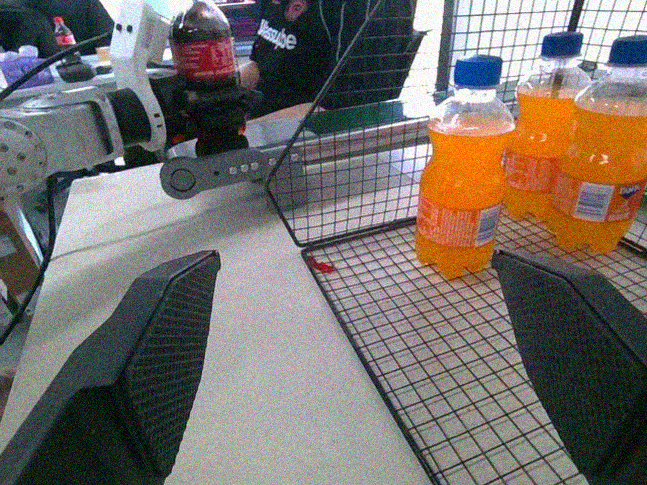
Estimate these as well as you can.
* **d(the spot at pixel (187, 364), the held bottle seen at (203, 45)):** 36.0 cm
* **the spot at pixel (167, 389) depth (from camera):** 6.7 cm
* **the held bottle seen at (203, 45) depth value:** 36.2 cm
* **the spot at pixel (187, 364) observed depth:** 7.6 cm
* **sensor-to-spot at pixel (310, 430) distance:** 22.0 cm
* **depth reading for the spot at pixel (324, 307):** 30.5 cm
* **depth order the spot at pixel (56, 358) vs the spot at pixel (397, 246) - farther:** the spot at pixel (397, 246)
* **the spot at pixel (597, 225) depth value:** 31.7 cm
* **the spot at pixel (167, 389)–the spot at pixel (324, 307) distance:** 24.2 cm
